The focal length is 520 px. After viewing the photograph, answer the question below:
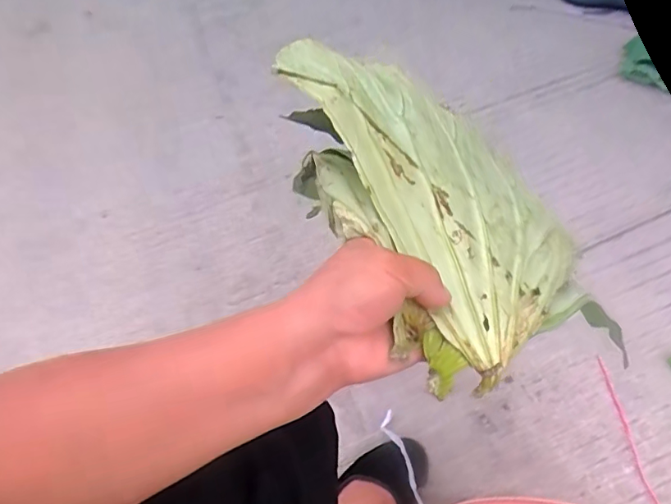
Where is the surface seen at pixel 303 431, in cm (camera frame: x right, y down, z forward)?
(-3.4, 19.2, 56.0)

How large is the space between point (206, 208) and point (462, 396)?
60.7 centimetres

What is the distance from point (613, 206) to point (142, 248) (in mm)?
881

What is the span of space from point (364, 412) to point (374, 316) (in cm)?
48.6

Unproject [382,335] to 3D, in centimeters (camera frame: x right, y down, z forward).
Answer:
(2.5, 4.5, 28.2)

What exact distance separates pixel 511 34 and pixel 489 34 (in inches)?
2.71

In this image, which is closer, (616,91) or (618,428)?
(618,428)

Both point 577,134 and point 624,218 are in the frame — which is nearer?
point 624,218

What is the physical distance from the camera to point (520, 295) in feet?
1.101

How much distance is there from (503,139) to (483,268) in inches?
28.94

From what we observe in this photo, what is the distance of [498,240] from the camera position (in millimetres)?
351

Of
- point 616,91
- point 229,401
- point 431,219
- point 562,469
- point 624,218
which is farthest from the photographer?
point 616,91

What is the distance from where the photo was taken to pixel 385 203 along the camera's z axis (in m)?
0.323

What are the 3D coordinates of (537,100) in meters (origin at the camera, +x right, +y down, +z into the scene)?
(0.434, -0.325, 1.119)

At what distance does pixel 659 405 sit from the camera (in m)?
0.711

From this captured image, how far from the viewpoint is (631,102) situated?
1.103m

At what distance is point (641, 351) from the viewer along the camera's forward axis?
75.5 cm

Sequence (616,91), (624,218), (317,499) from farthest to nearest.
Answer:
1. (616,91)
2. (624,218)
3. (317,499)

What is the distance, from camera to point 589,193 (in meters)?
0.944

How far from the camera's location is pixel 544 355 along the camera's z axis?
0.769m

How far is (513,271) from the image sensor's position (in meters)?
0.343

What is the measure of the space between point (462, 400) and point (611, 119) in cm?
70.7

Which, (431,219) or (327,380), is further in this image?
(431,219)
